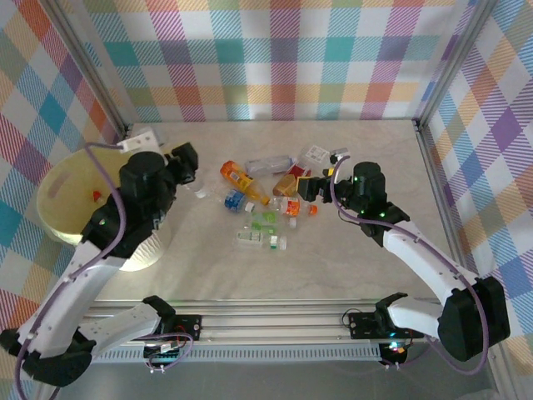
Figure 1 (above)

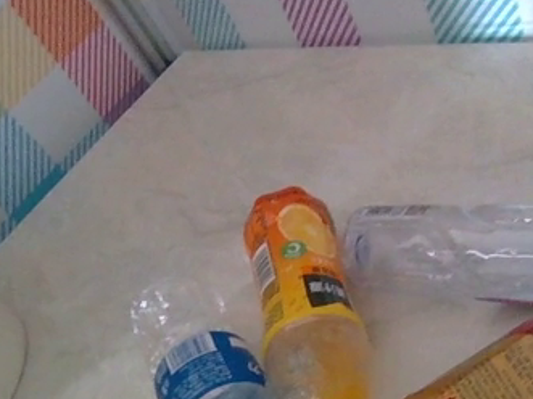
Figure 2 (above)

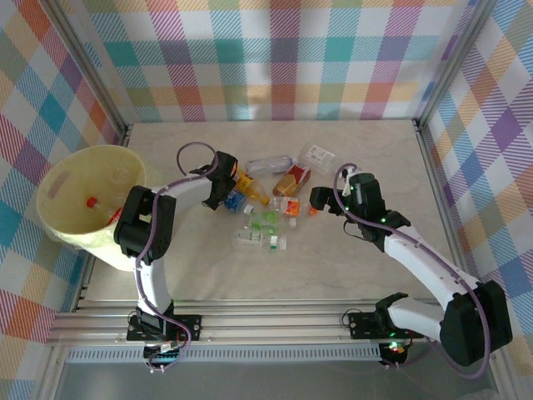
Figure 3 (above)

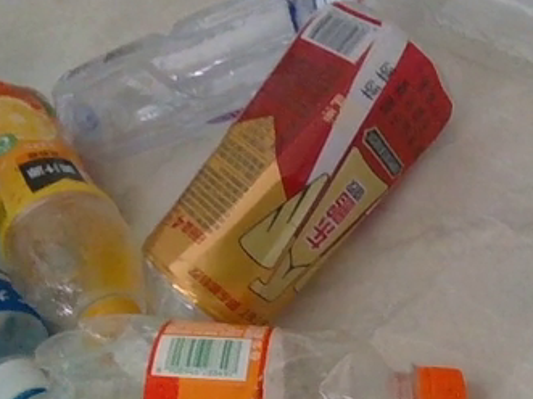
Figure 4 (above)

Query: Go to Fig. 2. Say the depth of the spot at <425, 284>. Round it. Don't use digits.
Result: thirty-seven centimetres
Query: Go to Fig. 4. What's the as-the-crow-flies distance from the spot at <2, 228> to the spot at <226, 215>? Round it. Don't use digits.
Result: fourteen centimetres
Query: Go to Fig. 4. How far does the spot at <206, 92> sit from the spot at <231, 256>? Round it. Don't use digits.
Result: twelve centimetres
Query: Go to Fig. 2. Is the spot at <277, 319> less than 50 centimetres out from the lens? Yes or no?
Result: yes
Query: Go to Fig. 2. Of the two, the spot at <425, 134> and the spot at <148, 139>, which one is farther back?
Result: the spot at <148, 139>
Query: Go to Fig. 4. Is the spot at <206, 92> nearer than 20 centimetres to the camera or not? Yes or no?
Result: no
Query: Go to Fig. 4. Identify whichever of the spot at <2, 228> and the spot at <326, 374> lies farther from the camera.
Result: the spot at <2, 228>
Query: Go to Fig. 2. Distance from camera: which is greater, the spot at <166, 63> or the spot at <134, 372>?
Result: the spot at <166, 63>
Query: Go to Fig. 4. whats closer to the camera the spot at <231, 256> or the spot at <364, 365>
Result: the spot at <364, 365>
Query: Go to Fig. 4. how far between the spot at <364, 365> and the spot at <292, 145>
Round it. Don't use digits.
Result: nine centimetres
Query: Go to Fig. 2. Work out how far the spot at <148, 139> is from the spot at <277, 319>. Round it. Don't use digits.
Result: forty-two centimetres
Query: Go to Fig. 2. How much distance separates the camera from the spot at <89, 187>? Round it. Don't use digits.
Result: seventy-two centimetres
